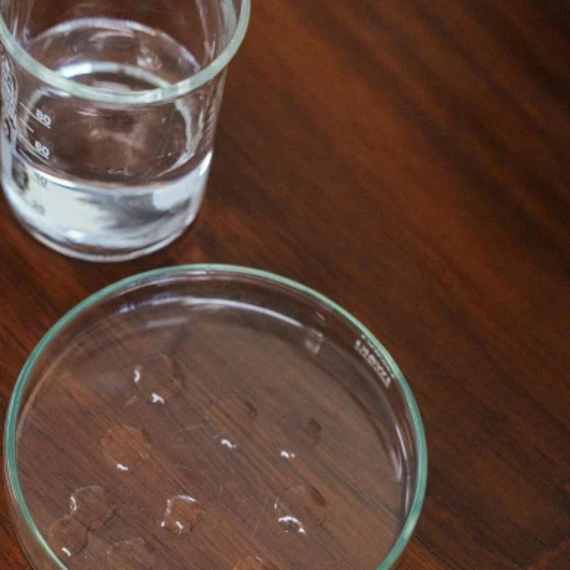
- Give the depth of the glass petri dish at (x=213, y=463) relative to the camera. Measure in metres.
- about 0.496 m
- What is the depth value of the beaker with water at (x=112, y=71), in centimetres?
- about 52.7 cm
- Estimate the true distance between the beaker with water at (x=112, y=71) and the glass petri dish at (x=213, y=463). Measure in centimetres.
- about 10.4 cm
